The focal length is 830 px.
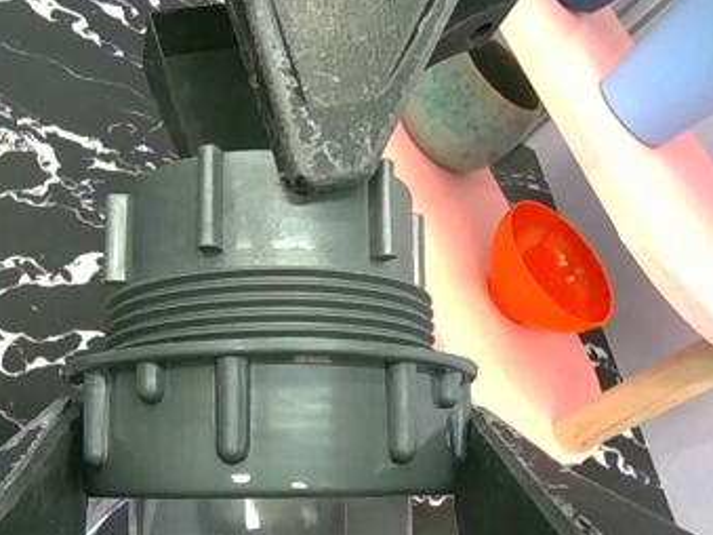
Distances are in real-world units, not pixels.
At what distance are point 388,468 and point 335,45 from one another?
64mm

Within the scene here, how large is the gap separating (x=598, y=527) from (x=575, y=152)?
17.91 inches

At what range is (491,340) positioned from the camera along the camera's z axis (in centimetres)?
62.9

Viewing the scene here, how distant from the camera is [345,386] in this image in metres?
0.11

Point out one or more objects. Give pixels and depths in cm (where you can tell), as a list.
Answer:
- ribbed grey collar [272, 407]: 10.8 cm
- small orange cup [549, 266]

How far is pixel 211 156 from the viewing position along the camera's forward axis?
0.12m

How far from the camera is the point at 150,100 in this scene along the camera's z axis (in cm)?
58.3

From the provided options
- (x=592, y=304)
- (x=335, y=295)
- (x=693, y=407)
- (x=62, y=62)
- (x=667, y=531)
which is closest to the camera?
(x=667, y=531)

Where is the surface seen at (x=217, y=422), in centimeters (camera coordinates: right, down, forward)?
(-1.8, 2.0, 10.7)

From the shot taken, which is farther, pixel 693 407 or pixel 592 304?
pixel 693 407

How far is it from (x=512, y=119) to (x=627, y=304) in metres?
0.24

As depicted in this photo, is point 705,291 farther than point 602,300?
No

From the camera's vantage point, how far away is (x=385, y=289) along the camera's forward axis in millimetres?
118

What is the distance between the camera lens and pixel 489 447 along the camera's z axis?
0.12 metres

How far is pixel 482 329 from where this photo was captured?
632 millimetres

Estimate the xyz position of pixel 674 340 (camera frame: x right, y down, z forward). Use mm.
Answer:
(288, 67, 772)

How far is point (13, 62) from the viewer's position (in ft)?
1.71

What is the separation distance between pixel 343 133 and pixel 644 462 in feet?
2.23
